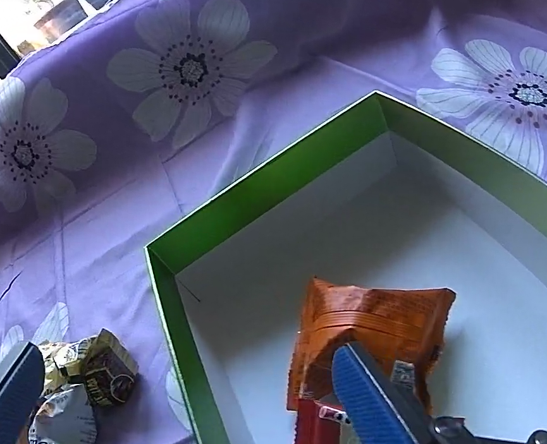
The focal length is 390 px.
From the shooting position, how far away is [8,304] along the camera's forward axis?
39.9 cm

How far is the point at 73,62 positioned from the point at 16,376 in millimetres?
553

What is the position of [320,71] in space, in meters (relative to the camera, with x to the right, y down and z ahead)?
(0.062, -0.181, 0.447)

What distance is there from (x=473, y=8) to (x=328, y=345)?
528 mm

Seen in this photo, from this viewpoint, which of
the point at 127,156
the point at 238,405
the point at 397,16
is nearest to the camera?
the point at 238,405

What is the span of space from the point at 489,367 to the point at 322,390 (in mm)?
94

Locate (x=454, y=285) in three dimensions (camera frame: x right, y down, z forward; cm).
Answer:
(11.3, 3.7, 21.9)

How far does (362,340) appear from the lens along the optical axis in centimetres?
17.5

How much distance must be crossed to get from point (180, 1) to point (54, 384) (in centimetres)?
52.0

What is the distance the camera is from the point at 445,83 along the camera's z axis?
357 millimetres

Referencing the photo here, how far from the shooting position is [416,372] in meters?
0.166

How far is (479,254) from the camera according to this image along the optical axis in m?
0.225

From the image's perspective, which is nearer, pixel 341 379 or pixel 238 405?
pixel 341 379

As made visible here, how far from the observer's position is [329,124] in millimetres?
261

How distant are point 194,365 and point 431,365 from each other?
0.411 feet

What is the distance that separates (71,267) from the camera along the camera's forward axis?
39.9 centimetres

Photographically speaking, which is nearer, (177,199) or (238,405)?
(238,405)

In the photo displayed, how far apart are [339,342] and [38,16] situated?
4.355ft

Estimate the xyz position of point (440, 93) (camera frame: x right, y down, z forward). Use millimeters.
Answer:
(167, -123, 339)

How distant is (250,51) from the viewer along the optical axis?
514 mm

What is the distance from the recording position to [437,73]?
37.4 cm

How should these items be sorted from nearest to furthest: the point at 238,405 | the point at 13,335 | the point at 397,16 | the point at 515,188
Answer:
1. the point at 515,188
2. the point at 238,405
3. the point at 13,335
4. the point at 397,16

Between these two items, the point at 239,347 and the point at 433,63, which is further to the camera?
the point at 433,63
